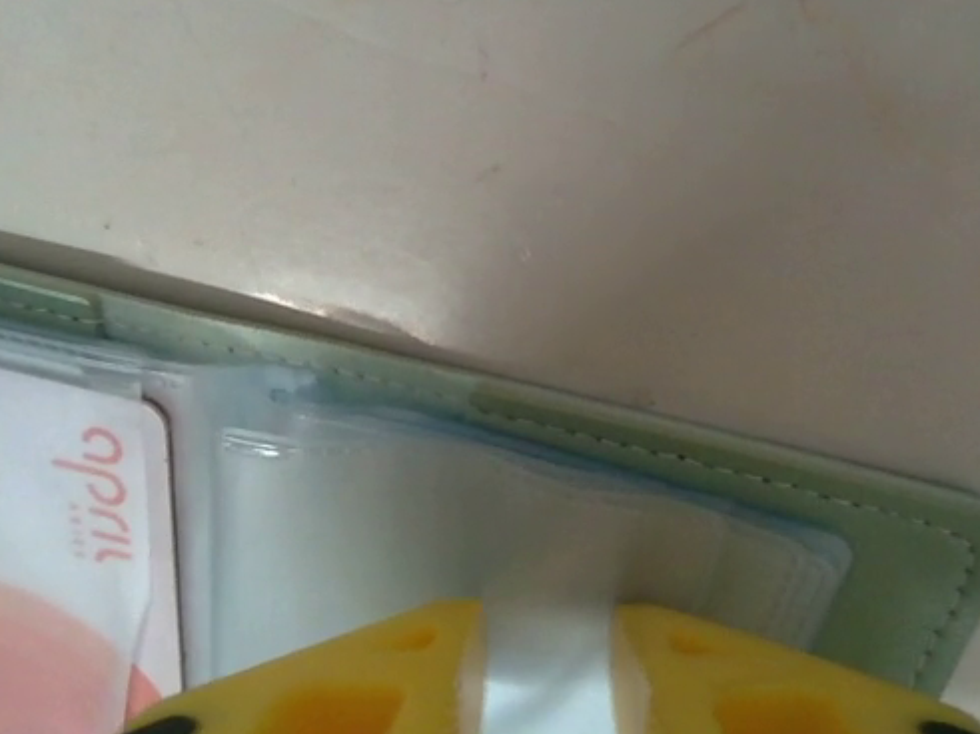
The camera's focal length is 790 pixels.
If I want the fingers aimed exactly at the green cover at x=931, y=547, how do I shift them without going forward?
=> 4.1 cm to the right / 1.6 cm up
